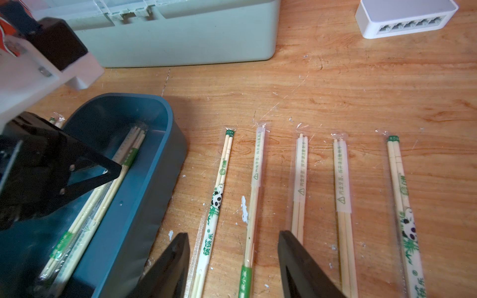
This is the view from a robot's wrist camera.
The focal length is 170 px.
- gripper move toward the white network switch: right 9 inches, up 5 inches, forward 9 inches
